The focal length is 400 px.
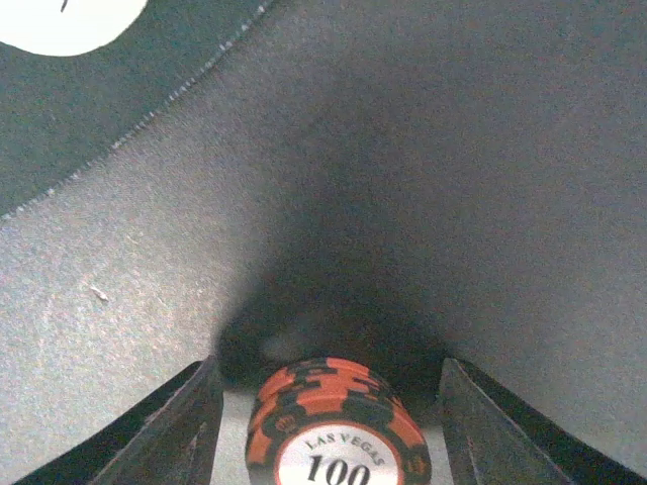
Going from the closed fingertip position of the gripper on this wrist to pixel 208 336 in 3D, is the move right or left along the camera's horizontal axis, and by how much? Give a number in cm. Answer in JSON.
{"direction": "left", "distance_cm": 3.0}

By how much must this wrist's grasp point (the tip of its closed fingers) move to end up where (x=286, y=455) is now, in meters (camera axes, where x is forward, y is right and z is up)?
(-0.013, -0.010, -0.011)

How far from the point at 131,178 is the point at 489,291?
0.274 ft

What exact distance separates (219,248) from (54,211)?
3.9 centimetres

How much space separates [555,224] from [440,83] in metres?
0.039

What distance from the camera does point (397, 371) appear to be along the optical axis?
96 millimetres

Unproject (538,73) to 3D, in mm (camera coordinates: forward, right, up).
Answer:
(76, 43, 33)

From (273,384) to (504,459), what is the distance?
0.051 m

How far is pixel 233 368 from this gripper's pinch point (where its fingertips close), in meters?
0.025

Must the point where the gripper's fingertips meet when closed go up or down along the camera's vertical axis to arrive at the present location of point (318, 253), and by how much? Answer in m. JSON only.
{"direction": "up", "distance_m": 0.031}

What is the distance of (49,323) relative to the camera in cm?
9.8

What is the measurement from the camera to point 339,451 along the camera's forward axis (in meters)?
0.081

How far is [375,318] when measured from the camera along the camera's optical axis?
9.2cm

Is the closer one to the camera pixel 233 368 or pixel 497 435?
pixel 497 435

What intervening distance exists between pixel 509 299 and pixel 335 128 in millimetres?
54

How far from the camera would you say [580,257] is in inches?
3.37

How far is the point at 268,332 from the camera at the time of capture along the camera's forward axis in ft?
0.312

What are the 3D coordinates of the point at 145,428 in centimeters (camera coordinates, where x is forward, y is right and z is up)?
(6.1, -2.7, -2.9)

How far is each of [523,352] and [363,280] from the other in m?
0.042

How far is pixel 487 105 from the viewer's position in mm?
78

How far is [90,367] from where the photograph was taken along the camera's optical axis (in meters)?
0.101

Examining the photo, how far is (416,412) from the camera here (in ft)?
0.324

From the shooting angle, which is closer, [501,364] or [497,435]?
[497,435]

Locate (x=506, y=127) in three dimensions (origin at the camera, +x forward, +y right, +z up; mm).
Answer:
(79, 38, 23)

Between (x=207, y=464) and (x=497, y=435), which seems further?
(x=207, y=464)
